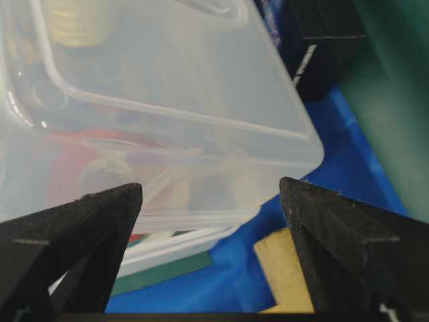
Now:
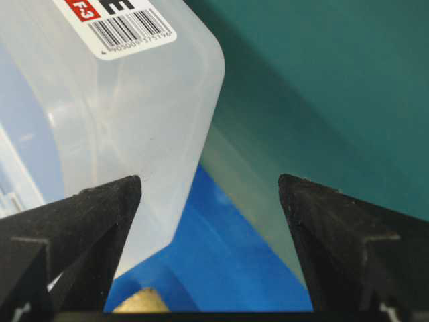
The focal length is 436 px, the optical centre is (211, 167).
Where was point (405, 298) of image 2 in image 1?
on the gripper
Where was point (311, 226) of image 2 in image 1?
on the gripper
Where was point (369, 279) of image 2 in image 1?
on the gripper
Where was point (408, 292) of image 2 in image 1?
on the gripper
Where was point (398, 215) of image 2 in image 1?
on the gripper
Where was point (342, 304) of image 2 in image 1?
on the gripper
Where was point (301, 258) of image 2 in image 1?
on the gripper
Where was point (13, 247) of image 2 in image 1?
on the gripper
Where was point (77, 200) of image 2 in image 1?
on the gripper
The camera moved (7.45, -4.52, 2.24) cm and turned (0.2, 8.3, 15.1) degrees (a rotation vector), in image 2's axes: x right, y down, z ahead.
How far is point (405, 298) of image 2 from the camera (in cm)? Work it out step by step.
In image 1: it moves with the camera, so can't triangulate
Depth ≈ 7.8 cm
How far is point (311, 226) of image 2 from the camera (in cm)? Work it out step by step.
In image 1: it moves with the camera, so can't triangulate
Depth ≈ 12.2 cm
